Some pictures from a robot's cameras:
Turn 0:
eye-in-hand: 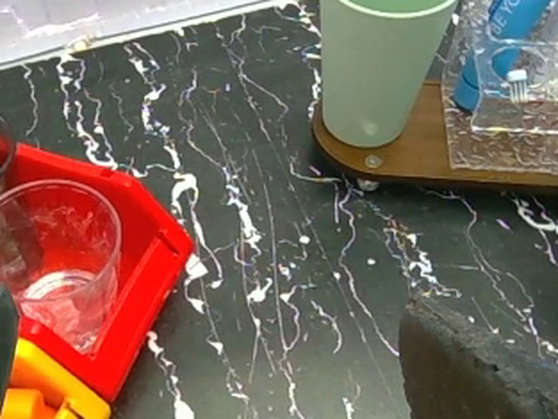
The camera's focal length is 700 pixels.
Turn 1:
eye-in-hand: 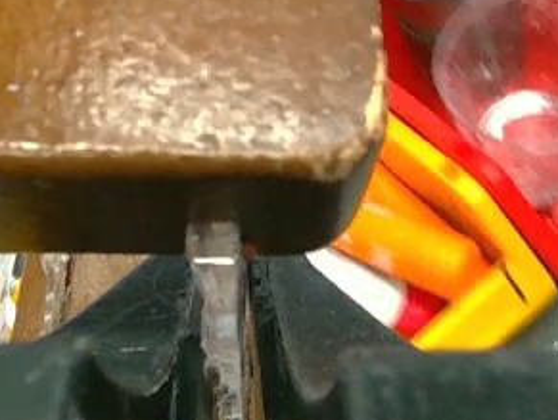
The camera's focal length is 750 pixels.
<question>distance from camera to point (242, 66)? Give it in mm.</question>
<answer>Roughly 64mm.</answer>
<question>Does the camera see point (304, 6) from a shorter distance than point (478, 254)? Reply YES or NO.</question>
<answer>YES.</answer>
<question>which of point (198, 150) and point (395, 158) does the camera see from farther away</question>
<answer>Point (395, 158).</answer>
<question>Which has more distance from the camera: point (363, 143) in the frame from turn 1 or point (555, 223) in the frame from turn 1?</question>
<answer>Point (555, 223) in the frame from turn 1.</answer>
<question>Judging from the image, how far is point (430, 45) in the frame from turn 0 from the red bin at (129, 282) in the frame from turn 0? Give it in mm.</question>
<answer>Roughly 234mm.</answer>
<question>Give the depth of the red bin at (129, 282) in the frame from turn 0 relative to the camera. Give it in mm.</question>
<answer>Roughly 420mm.</answer>
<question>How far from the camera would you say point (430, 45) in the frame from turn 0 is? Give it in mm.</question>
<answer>Roughly 440mm.</answer>
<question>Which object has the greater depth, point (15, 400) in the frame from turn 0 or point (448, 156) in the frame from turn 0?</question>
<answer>Point (448, 156) in the frame from turn 0.</answer>
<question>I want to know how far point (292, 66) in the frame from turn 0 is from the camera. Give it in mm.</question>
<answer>Roughly 608mm.</answer>
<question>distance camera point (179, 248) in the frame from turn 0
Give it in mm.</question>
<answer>Roughly 446mm.</answer>
